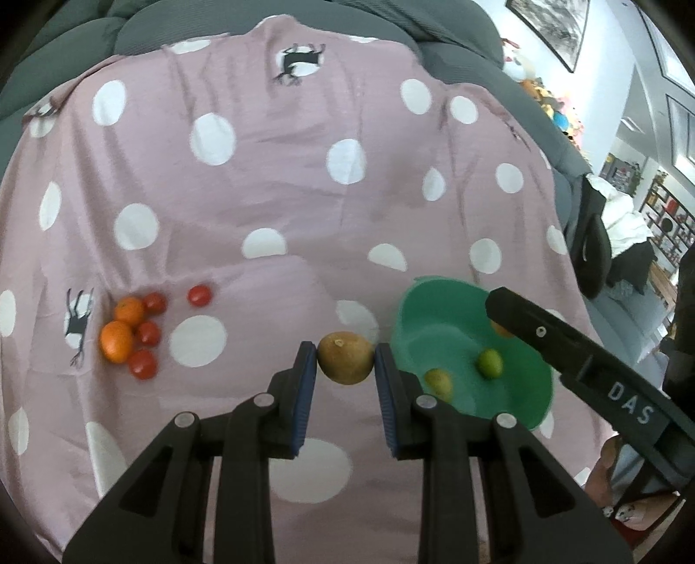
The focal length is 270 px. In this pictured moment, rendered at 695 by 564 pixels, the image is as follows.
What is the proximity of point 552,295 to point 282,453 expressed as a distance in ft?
1.772

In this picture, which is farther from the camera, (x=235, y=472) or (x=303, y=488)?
(x=303, y=488)

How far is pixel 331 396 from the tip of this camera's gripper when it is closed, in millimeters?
139

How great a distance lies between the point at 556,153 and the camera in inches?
28.21

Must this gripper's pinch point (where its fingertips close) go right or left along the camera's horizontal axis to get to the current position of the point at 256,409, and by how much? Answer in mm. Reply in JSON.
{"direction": "left", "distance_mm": 28}

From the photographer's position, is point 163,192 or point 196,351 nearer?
point 196,351

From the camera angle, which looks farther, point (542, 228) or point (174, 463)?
point (542, 228)

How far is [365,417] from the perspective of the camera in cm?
23.1

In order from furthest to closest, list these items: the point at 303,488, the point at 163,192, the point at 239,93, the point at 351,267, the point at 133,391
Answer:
the point at 351,267 > the point at 163,192 > the point at 239,93 > the point at 133,391 > the point at 303,488

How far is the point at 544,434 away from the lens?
10.34 inches

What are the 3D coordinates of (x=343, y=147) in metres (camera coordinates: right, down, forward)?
(-0.006, -0.200, 0.354)

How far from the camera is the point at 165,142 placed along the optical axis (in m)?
0.254

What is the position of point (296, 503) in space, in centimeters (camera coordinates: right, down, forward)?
(-4.0, 17.0, 15.2)

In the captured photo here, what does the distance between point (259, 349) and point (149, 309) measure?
5.76 inches

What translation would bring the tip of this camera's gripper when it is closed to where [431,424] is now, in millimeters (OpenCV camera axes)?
(25, 7, -62)

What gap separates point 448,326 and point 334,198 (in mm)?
253

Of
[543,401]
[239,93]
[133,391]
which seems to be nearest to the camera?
[133,391]

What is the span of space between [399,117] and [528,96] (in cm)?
70.0

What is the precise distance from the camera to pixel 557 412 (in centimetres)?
29.3

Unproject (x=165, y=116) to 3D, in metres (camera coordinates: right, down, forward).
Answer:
(-0.240, -0.220, 0.237)

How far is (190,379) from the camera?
0.736 ft

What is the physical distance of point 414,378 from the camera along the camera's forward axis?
0.094m

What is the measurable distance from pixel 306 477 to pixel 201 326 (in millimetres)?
202

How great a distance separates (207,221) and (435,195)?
0.411 metres

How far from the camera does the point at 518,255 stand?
17.44 inches

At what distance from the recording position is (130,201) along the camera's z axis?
26.2 cm

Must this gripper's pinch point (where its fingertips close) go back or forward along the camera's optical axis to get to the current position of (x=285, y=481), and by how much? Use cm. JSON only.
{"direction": "forward", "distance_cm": 3.8}
